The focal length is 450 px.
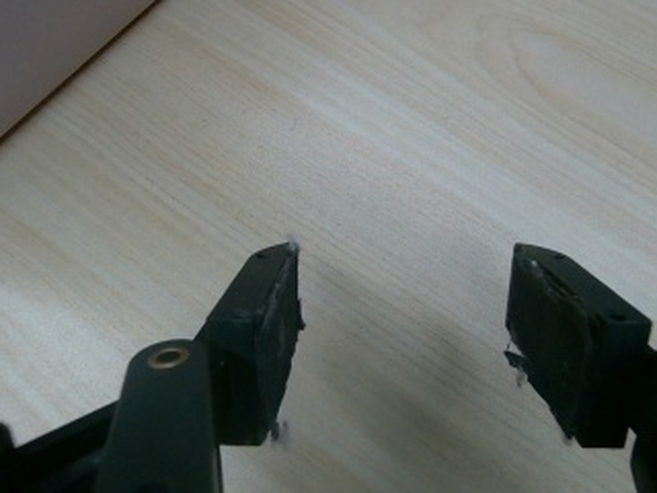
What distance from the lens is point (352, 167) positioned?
140mm

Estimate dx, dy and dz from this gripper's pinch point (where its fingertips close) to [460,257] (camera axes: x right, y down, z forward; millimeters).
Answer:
(21, -3, 18)

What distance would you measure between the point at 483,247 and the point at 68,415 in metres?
0.12

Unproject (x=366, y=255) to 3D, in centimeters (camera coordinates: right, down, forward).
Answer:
(1.1, 0.3, 13.0)

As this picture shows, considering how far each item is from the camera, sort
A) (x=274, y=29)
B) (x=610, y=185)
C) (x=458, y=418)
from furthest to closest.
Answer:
(x=274, y=29), (x=610, y=185), (x=458, y=418)

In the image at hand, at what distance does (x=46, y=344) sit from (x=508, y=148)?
0.15 meters

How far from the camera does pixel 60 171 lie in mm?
143

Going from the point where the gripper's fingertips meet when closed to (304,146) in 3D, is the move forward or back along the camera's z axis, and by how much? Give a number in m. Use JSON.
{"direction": "forward", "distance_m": 0.032}

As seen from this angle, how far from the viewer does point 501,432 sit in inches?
4.46

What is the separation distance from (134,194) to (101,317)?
0.04 meters

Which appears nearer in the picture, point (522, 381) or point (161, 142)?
point (522, 381)

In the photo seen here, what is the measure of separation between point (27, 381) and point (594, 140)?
181 mm

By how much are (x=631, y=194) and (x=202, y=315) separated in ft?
0.45

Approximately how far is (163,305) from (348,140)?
0.07 meters

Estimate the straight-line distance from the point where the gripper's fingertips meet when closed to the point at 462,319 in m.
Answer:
0.03

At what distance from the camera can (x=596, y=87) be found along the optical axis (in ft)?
0.48

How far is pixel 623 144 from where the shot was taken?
0.14m

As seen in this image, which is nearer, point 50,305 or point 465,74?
point 50,305

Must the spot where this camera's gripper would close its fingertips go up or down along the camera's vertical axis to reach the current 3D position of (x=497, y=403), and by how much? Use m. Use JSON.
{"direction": "down", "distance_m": 0.036}

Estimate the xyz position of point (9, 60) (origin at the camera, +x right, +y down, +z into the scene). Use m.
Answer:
(-0.090, -0.053, 0.133)

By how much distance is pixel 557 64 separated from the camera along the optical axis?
0.496ft

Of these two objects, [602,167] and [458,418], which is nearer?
[458,418]

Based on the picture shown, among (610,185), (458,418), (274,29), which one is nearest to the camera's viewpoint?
(458,418)

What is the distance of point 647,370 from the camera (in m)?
0.06

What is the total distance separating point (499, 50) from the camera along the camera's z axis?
15.4 centimetres

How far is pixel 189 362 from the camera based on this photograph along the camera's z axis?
0.07m

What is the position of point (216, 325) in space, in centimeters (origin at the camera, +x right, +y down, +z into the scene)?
(-1.7, 1.2, 7.0)
